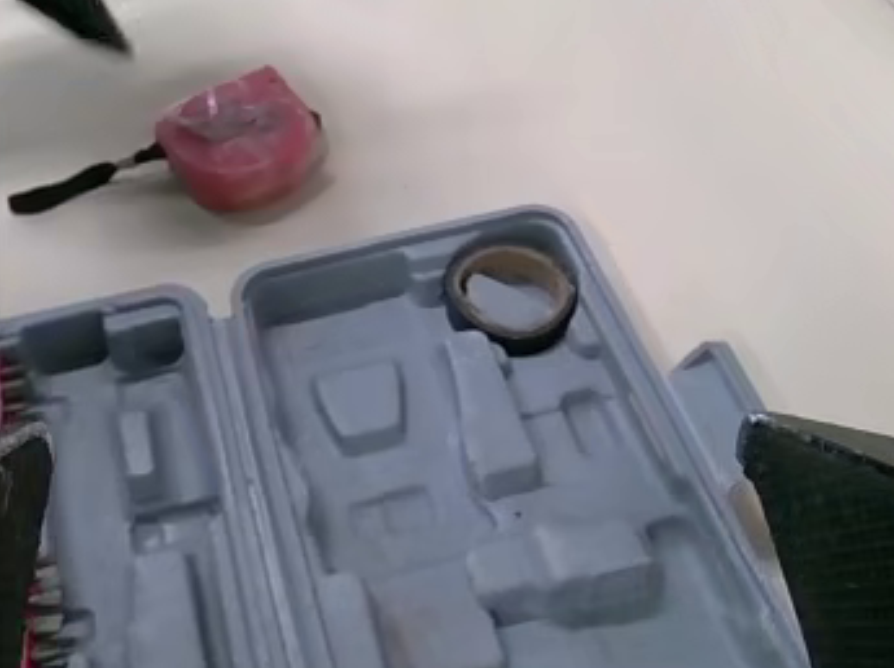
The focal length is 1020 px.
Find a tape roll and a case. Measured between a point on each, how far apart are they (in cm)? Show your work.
Tape roll: pixel (509, 265), depth ~ 34.5 cm
Case: pixel (418, 589), depth ~ 28.1 cm
Difference in the image plane ~ 10.3 cm
Depth difference = 34.5 - 28.1 = 6.4 cm
Distance = sqrt(difference in the image plane**2 + depth difference**2) = sqrt(10.3**2 + 6.4**2) = 12.1 cm
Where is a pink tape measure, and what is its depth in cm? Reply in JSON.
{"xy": [239, 143], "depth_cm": 38.6}
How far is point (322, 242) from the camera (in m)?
0.374
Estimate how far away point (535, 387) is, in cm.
31.9
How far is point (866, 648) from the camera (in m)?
0.081
